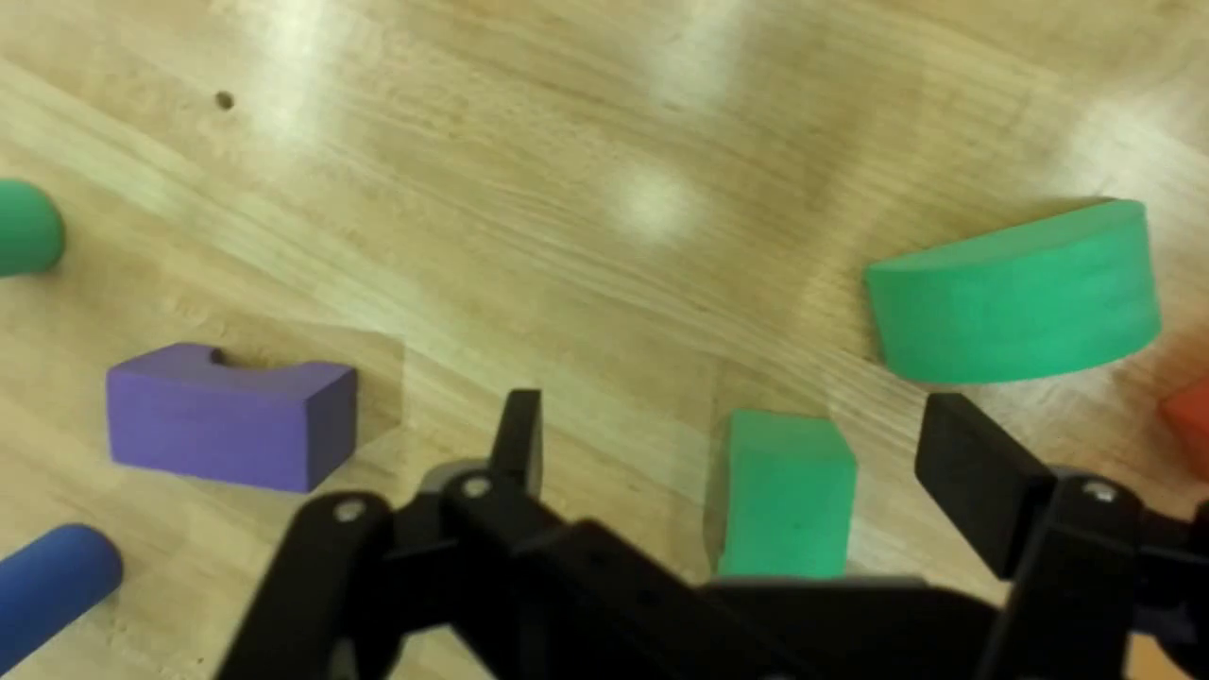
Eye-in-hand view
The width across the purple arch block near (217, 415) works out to 4.0 centimeters.
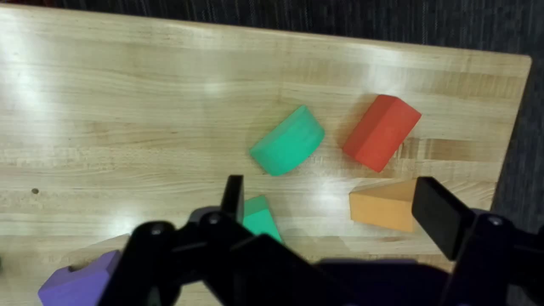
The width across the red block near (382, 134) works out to 5.1 centimeters.
